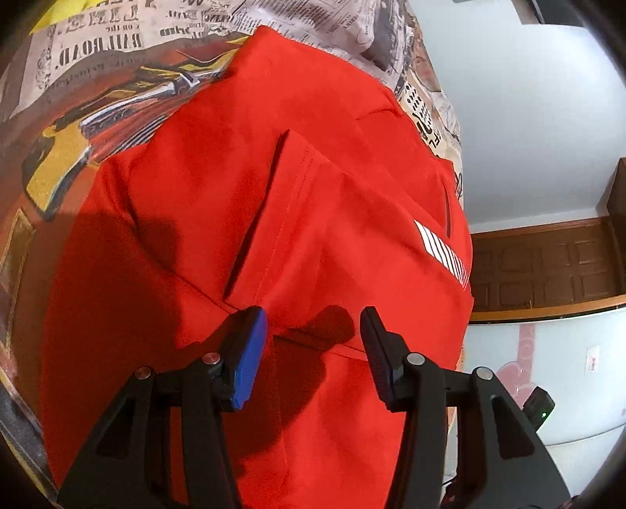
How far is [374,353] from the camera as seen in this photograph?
0.09 metres

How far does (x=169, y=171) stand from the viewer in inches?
3.02

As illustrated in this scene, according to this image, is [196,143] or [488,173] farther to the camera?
[488,173]

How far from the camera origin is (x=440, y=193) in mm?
255

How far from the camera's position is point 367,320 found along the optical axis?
103mm

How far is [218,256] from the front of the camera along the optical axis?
9.6 cm

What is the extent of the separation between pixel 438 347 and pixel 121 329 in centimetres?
24.2

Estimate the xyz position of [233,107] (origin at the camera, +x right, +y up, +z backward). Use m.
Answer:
(-0.036, 0.065, -0.090)

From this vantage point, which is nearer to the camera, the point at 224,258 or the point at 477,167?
the point at 224,258

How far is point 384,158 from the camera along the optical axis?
0.20 metres

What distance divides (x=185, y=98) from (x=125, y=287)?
0.11 metres

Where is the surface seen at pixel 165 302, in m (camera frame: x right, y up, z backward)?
(-0.059, -0.020, -0.082)

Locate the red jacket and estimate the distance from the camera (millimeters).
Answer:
[274,196], 110 millimeters

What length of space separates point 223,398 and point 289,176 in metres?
0.10

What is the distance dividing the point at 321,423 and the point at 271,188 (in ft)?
0.41

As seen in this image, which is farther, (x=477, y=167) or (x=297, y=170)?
(x=477, y=167)

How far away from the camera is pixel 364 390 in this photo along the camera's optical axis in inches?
5.08

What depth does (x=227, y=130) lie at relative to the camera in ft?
0.29
